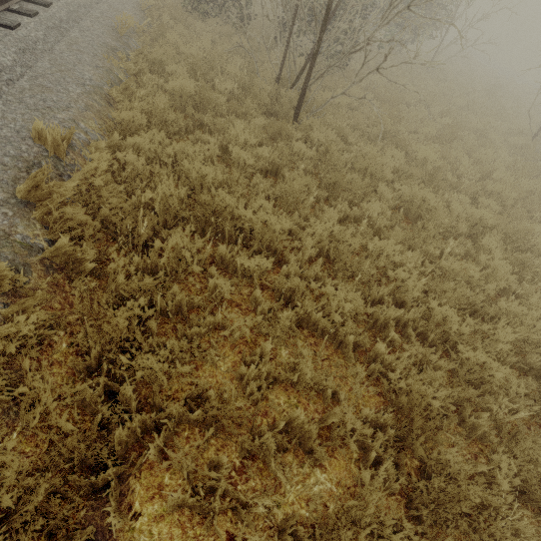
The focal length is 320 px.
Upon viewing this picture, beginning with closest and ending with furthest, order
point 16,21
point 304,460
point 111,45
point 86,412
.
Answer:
point 86,412 < point 304,460 < point 16,21 < point 111,45

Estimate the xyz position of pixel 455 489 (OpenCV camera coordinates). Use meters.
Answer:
(1.50, 1.77, 2.52)

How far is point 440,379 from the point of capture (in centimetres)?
328

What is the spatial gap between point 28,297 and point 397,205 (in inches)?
258

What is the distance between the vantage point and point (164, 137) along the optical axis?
527 cm

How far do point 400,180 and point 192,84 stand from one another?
490 centimetres

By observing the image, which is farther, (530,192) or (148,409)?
(530,192)

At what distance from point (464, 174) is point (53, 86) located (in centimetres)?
923

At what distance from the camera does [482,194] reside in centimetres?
768

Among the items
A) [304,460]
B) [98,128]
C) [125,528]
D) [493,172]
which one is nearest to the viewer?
[125,528]

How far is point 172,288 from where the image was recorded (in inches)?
135

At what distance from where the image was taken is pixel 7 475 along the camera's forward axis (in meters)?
1.91

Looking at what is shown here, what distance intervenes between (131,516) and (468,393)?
11.4ft

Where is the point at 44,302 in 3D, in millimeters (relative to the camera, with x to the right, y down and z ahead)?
(-2072, 301, 2934)

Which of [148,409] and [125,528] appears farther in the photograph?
[148,409]

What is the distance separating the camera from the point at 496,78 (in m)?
23.2

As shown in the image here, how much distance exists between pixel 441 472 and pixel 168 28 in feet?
40.6

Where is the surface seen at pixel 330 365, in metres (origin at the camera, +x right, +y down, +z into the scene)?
(0.70, 1.10, 3.65)

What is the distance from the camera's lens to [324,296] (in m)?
3.85

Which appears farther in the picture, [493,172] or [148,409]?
[493,172]

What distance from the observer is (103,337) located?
285cm

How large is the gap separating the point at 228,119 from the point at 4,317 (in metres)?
5.44

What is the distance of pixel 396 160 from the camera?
7.43m
